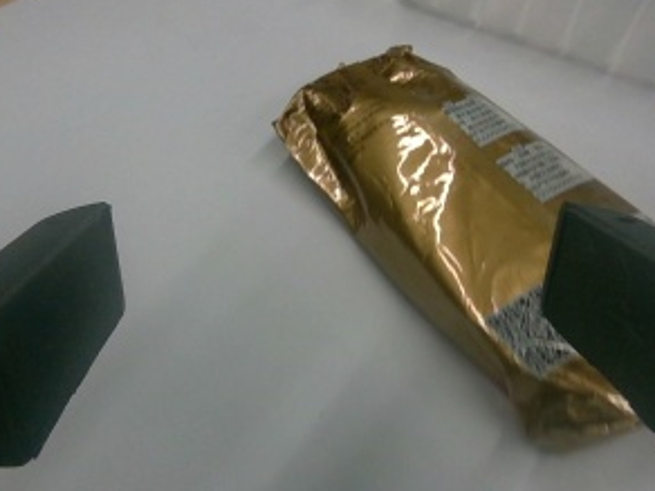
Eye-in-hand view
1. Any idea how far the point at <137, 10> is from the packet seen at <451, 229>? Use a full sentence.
The Euclidean distance from the point at <137, 10> to the packet seen at <451, 229> measures 259 millimetres.
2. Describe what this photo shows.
A shiny gold-brown foil packet with pale printed panels lies on a pale, plain surface. Two dark gripper fingers come in from the left and right edges, and the right one overlaps part of the packet. Part of a whitish ridged object can be seen in the top right corner.
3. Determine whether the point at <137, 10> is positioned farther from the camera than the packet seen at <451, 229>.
yes
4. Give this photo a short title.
Shiny foil packet between gripper fingers
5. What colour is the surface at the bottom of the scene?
Pale grey or white
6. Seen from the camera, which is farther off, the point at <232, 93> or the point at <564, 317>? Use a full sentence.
Comparing the point at <232, 93> with the point at <564, 317>, the object at greater depth is the point at <232, 93>.
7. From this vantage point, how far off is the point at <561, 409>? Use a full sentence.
The z-distance from the camera to the point at <561, 409> is 138 millimetres.
